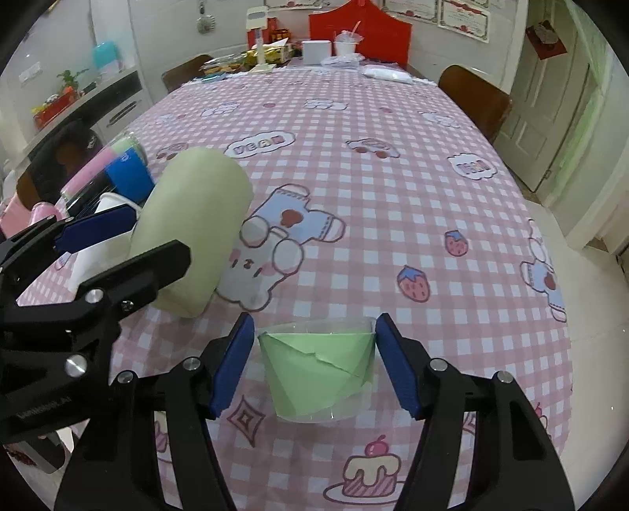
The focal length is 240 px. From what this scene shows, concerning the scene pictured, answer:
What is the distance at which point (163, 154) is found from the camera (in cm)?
30.2

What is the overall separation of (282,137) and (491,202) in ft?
0.928

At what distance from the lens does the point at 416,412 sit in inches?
2.34

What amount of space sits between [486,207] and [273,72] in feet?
2.210

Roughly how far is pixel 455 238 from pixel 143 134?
56.5 cm

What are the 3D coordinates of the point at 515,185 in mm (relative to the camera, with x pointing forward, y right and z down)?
(252, 295, -106)

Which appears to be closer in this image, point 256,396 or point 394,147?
point 256,396

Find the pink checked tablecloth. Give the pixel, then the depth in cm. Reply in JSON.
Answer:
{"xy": [385, 189], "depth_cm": 23.5}

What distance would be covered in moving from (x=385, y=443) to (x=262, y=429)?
0.077m

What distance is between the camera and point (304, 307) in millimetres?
167

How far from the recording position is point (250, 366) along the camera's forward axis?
0.143 meters

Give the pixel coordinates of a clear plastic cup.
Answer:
[319, 368]

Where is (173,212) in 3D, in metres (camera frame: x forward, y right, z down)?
(0.123, -0.081, -0.026)

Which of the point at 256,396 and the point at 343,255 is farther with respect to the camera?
the point at 343,255

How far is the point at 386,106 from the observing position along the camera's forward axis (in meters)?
0.375

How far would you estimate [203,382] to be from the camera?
0.067m

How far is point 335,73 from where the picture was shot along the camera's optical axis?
52.7 centimetres

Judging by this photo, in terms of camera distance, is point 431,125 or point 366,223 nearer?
point 366,223

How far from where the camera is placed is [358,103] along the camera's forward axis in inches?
14.94
